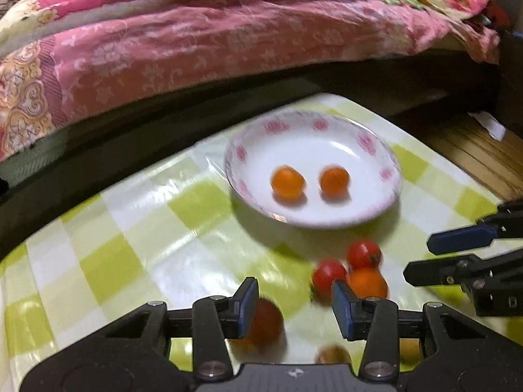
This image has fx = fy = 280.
How far should the jaws open to grab the red cherry tomato located at column 364, row 254?
Around 2.8 cm
How far is the white plate located at column 304, row 140 to the pink floral cover located at column 188, row 20?
Around 21.0 cm
What distance is the red cherry tomato located at column 364, row 254 from the camera at?
Around 21.8 cm
The pink floral cover located at column 188, row 20 is how far from the camera?
Around 25.4 cm
